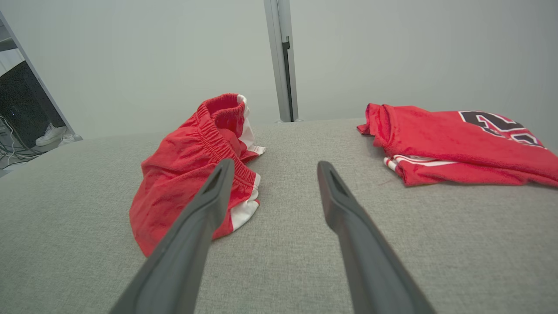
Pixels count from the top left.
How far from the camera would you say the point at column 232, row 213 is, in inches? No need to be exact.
8
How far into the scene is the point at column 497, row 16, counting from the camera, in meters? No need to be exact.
0.49
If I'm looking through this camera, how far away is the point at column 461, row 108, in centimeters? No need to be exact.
62
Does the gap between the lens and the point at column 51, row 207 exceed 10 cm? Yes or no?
yes
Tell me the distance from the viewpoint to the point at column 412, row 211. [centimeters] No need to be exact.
21
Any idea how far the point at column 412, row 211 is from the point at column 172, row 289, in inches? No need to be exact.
9
